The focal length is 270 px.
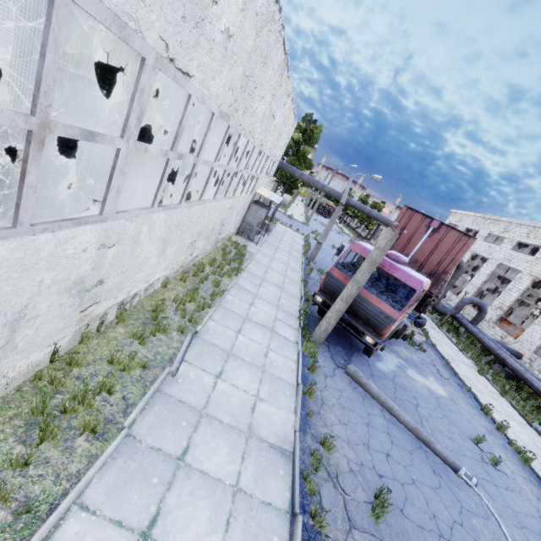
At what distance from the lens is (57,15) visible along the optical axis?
7.61 ft

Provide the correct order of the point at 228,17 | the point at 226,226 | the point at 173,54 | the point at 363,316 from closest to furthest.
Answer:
the point at 173,54, the point at 228,17, the point at 363,316, the point at 226,226

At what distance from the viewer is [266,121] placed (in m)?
10.6

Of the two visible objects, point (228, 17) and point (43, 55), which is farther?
point (228, 17)

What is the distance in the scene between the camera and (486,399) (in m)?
12.8

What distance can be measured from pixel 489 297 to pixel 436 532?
4846cm

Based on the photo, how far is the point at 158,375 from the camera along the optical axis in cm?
555

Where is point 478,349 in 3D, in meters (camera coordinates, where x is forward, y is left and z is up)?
(20.97, -16.09, -6.13)

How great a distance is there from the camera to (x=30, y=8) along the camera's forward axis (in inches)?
679

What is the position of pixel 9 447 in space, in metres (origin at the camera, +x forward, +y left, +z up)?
(3.55, 3.42, -2.32)

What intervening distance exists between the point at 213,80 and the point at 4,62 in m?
7.97

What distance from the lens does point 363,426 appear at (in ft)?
23.4

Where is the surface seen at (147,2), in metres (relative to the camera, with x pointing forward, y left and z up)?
(3.04, 1.38, 3.01)

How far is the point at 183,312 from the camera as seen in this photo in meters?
7.45

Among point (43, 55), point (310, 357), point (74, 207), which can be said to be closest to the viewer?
point (43, 55)

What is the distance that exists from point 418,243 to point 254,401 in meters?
9.49

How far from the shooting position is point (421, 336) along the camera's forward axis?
1672 centimetres

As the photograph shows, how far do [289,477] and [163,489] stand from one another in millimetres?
2259

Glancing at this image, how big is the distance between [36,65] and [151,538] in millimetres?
5364

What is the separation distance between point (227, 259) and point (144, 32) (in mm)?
9397

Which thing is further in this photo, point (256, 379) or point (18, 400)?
point (256, 379)

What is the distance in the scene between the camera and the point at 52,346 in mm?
4578
